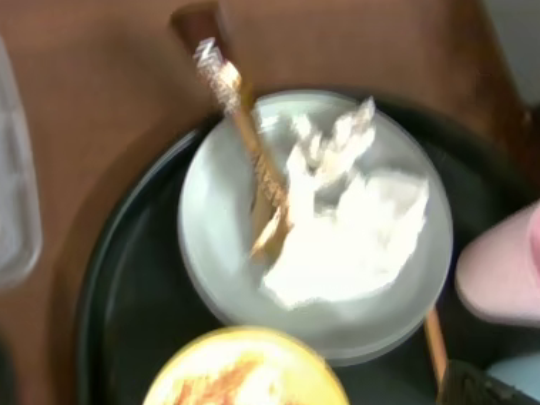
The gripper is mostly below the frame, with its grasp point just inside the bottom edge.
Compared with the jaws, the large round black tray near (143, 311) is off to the left.
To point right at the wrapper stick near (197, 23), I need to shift thirteen millimetres to the left and fifty-nine millimetres up.
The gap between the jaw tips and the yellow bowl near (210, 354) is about one hundred seventy-four millimetres.
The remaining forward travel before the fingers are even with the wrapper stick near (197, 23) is two hundred fifty-one millimetres.
